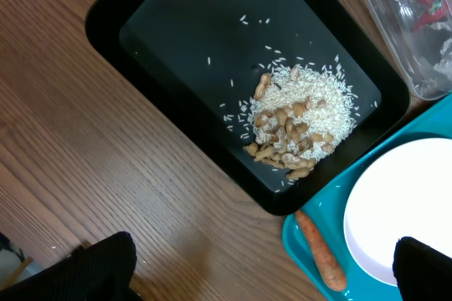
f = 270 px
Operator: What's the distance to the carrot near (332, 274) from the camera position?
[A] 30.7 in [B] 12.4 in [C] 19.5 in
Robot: [B] 12.4 in
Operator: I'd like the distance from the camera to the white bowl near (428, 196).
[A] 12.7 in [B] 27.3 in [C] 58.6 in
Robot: [A] 12.7 in
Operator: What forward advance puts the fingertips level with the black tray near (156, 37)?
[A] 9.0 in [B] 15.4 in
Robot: [A] 9.0 in
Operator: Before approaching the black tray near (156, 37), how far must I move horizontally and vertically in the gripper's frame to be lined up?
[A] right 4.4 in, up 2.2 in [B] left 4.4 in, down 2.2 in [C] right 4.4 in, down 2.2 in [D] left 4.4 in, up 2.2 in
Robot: [D] left 4.4 in, up 2.2 in
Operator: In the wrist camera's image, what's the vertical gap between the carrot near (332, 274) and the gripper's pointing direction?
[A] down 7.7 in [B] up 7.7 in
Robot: [A] down 7.7 in
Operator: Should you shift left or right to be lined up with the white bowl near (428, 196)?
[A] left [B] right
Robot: [B] right
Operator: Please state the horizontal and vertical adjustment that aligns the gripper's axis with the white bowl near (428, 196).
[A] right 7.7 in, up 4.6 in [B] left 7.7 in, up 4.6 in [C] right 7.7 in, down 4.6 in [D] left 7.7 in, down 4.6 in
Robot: [C] right 7.7 in, down 4.6 in
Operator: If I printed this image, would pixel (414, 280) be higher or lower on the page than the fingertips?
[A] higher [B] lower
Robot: [B] lower
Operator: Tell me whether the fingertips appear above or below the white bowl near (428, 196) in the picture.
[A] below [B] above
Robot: [A] below
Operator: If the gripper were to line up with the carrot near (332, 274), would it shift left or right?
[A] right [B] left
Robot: [A] right
